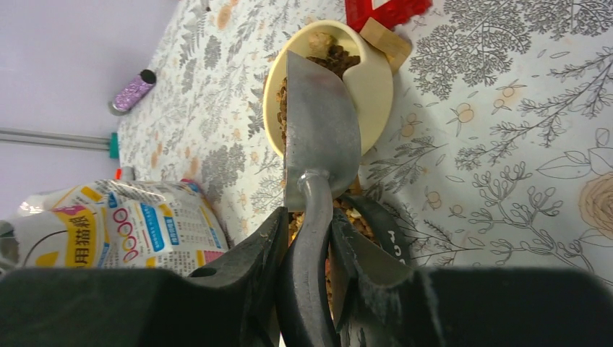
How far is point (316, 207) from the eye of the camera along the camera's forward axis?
4.95 inches

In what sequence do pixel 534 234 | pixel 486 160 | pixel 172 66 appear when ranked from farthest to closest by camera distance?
pixel 172 66 → pixel 486 160 → pixel 534 234

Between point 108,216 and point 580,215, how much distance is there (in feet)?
1.41

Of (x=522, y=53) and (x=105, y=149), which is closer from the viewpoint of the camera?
(x=522, y=53)

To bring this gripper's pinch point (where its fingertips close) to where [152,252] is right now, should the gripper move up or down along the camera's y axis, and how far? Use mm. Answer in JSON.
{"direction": "down", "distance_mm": 66}

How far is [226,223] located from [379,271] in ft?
1.36

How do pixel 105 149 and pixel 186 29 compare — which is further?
pixel 105 149

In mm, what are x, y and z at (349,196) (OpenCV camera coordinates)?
(32, 16, 248)

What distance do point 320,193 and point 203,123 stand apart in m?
0.45

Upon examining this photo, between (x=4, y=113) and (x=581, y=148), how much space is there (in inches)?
43.14

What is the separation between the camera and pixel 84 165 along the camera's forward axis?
2.985ft

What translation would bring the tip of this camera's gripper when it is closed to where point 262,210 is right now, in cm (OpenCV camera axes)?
(-6.0, 2.5, 25.4)

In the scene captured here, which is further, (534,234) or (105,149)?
(105,149)

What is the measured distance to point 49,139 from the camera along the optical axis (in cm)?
86.6

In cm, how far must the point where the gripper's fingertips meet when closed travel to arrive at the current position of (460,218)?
14.0

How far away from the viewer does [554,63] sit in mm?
196

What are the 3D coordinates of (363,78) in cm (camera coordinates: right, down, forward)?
(4.0, -7.3, 23.2)

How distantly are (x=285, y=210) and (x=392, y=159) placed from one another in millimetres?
161

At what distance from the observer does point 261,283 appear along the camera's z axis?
0.08 meters

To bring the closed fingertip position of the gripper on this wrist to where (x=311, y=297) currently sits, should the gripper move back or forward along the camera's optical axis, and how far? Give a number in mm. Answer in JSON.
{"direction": "back", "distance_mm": 56}

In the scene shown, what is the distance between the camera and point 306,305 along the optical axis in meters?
0.09

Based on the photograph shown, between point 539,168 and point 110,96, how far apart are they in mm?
945

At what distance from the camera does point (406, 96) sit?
267 mm

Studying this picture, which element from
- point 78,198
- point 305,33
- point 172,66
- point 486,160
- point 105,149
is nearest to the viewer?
point 486,160

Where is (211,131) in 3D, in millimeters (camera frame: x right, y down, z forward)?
(-161, -75, 512)

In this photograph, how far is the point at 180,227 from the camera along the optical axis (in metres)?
0.37

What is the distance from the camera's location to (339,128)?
0.502ft
